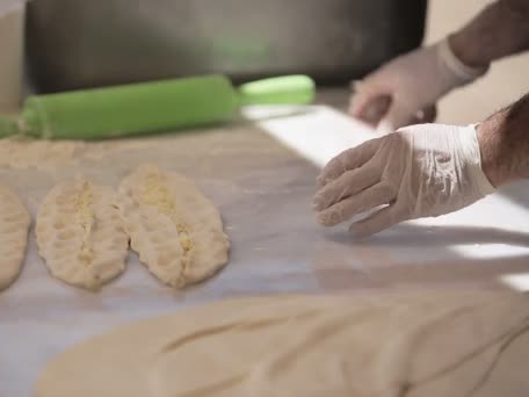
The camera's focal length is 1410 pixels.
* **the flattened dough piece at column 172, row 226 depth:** 1.31 metres
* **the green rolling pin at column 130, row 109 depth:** 1.54 metres
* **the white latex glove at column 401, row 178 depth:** 1.29 metres
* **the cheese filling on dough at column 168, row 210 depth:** 1.35 metres
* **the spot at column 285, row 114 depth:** 1.66 metres
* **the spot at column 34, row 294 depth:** 1.22 metres
